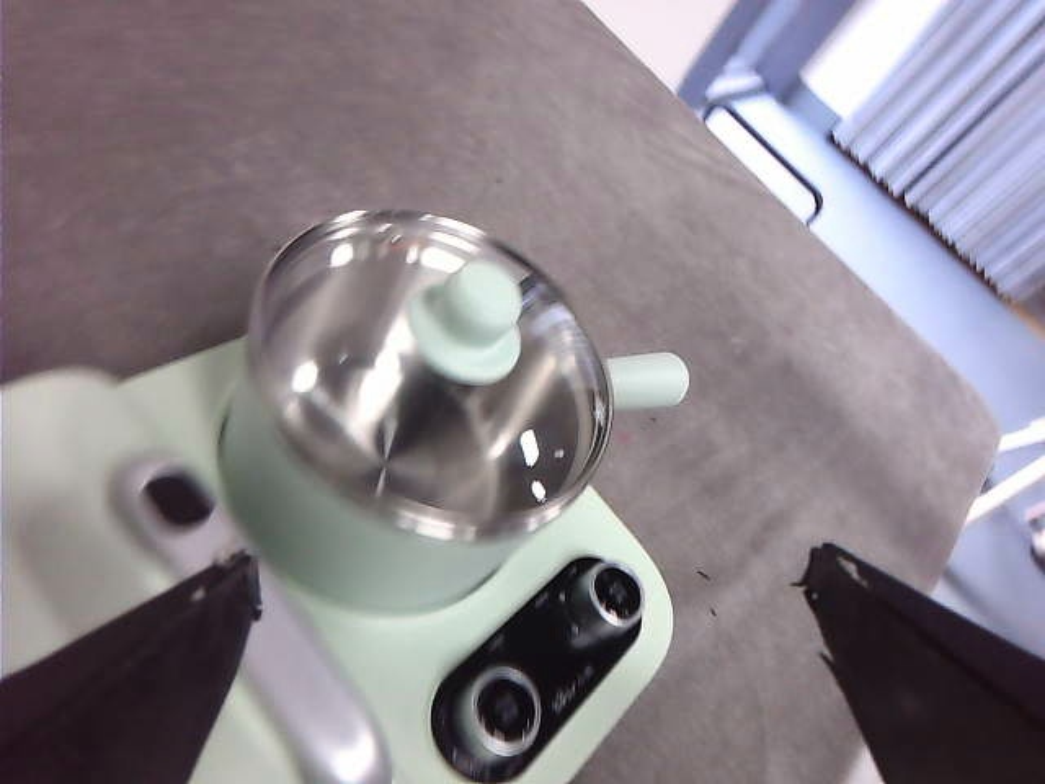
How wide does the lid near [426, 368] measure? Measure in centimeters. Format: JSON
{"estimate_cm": 15.4}
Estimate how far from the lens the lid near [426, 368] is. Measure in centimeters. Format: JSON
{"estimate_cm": 29.5}
